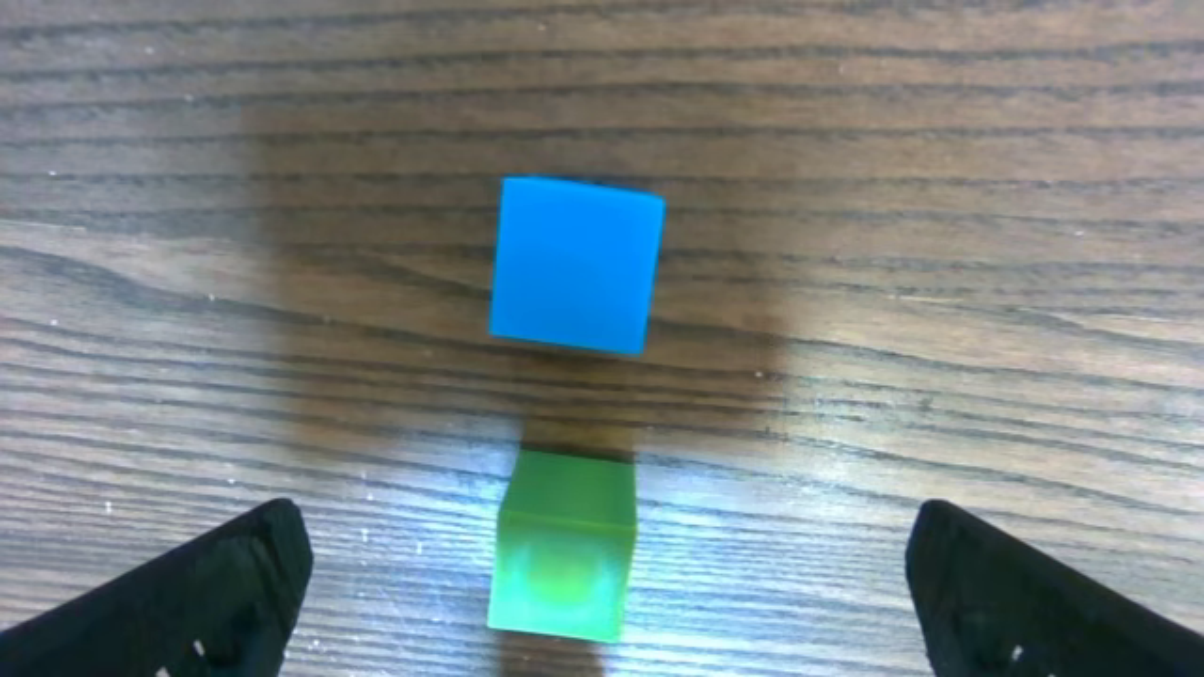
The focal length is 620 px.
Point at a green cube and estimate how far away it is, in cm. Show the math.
Pixel: (563, 546)
Endpoints: (553, 634), (576, 455)
Size in pixels = sqrt((576 - 553)^2 + (634 - 455)^2) = 180 px
Physical size: about 3.6 cm
Distance = focal length * physical size / size in pixels = 620 * 3.6 / 180 = 12.4 cm
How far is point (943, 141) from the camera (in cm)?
12.0
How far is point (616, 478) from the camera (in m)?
0.13
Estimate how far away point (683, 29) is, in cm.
11.7
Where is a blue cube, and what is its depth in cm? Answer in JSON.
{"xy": [578, 264], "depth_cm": 10.1}
